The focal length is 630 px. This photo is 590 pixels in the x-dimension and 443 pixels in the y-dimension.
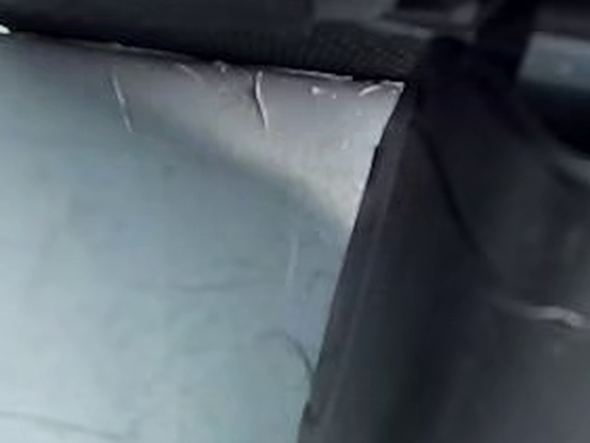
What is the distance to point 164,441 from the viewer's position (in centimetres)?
8.9

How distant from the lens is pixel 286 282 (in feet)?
0.288

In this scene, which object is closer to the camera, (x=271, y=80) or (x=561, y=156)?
(x=561, y=156)

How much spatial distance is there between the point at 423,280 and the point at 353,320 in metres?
0.013

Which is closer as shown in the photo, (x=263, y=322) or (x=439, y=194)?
(x=439, y=194)

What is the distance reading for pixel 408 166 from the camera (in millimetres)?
61

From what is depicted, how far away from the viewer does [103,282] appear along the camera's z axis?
87mm

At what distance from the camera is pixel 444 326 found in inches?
2.22

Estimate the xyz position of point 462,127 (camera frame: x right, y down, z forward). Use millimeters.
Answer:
(14, -8, 54)

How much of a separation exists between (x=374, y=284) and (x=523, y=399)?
18 millimetres

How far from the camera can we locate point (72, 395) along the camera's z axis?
88 millimetres

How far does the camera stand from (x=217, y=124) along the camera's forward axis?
0.281 ft

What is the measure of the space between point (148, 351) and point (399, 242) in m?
0.044

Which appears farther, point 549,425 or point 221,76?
point 221,76

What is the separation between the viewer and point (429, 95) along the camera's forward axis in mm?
60

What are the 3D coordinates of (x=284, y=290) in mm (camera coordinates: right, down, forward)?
(-1, 10, 88)

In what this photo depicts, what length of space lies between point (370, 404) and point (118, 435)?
0.041 meters

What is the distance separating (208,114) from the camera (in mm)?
85

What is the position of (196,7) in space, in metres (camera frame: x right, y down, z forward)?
(-0.010, -0.021, 0.063)

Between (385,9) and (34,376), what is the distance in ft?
0.217
